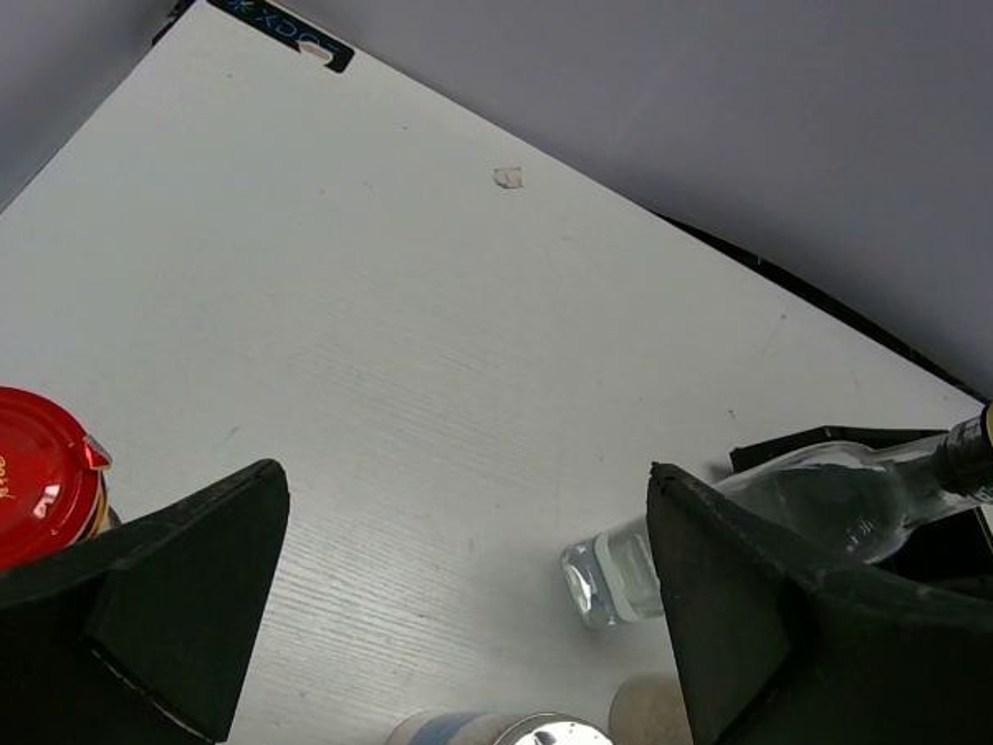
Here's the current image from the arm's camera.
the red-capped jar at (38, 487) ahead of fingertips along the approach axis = 24 mm
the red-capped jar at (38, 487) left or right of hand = Left
